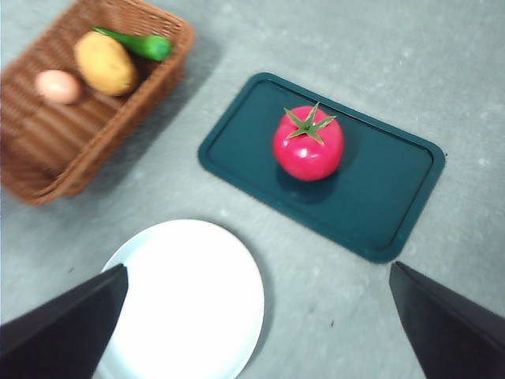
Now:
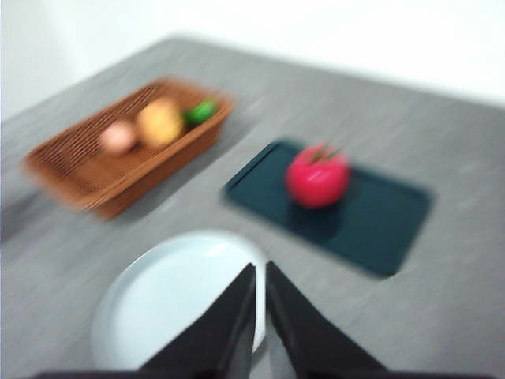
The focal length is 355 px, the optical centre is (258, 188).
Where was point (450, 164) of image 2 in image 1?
[473, 104]
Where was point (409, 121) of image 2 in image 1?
[430, 33]
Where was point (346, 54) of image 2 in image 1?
out of view
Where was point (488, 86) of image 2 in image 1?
out of view
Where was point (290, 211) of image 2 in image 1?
[279, 181]
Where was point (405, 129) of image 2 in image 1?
[423, 47]
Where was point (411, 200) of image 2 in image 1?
[420, 162]
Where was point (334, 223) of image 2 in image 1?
[328, 196]
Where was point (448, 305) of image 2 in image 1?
hidden
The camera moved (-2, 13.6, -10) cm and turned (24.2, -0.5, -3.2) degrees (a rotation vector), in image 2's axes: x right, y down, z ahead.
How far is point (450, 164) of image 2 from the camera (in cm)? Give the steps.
Same point in image 1: (473, 104)
Lens distortion: small
Corrected for the turn = (473, 104) rotated by (-24.2, 0.5, 3.2) degrees = (477, 269)
Shift in y = 269 - 164 = 105 px
Pixels from centre = 269 - 188 = 81 px
Depth = (focal length · move down - pixels from centre · move ahead) / shift = (355 · 13.6 - 81 · (-10)) / 105 = (4828 - (-810)) / 105 = 5638 / 105 = 53.7 cm
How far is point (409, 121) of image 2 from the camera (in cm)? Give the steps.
Same point in image 1: (430, 33)
Lens distortion: small
Corrected for the turn = (430, 33) rotated by (-24.2, 0.5, 3.2) degrees = (424, 200)
Shift in y = 200 - 121 = 79 px
Pixels from centre = 200 - 188 = 12 px
Depth = (focal length · move down - pixels from centre · move ahead) / shift = (355 · 13.6 - 12 · (-10)) / 79 = (4828 - (-120)) / 79 = 4948 / 79 = 62.6 cm
